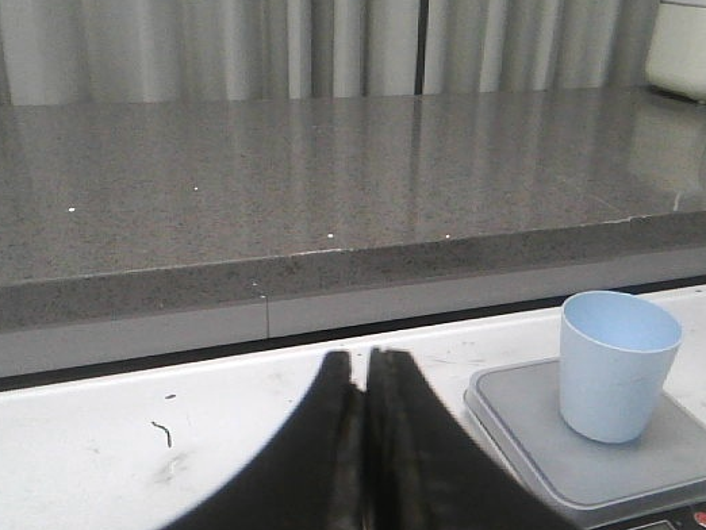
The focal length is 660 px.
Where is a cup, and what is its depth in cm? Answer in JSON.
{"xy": [618, 392], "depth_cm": 42.6}
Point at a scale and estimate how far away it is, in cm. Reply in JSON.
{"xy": [663, 494], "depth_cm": 42.2}
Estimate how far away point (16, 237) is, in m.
0.596
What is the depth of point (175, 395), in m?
0.549
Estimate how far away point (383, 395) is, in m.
0.106
